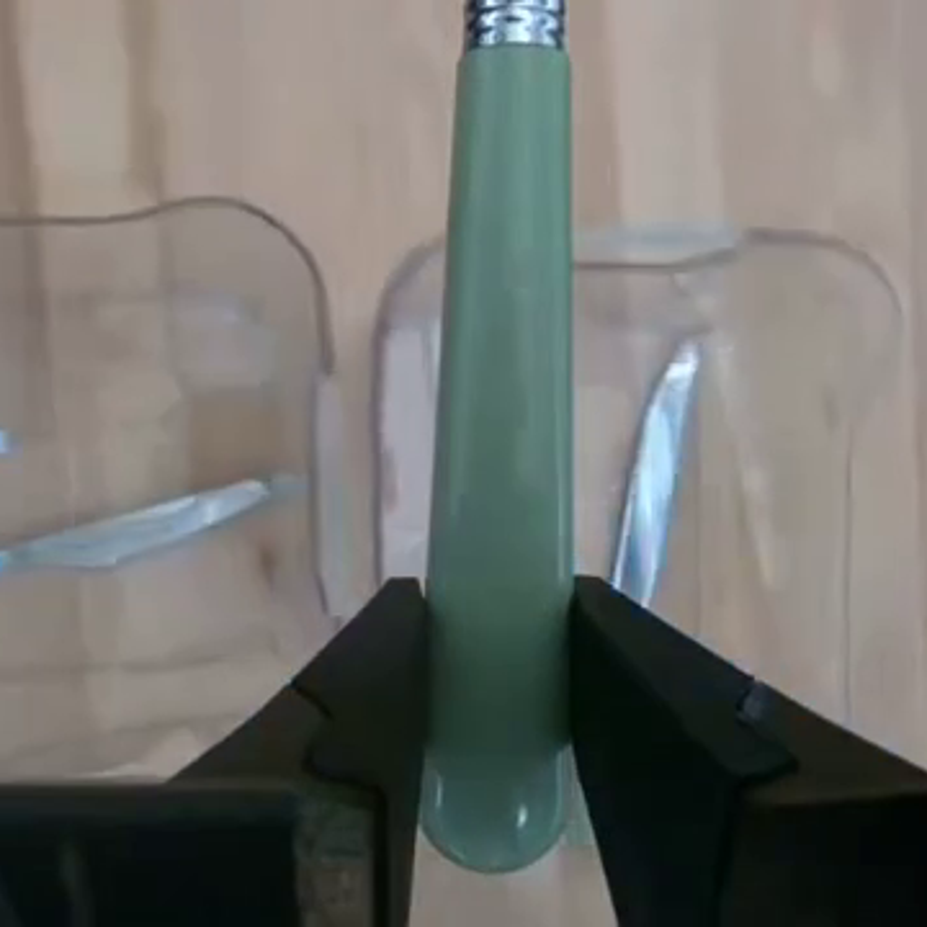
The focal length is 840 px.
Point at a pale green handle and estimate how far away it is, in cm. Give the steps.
Position in the image: (498, 544)
Edge pixels: (436, 456), (569, 459)
Apparent size = sqrt((569 - 436)**2 + (459 - 456)**2) = 133 px
Physical size ~ 1.7 cm
Depth = focal length * physical size / apparent size = 840 * 1.7 / 133 = 10.7 cm
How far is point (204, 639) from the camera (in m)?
0.333
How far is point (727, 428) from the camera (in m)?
0.367
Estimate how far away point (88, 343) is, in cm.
32.1
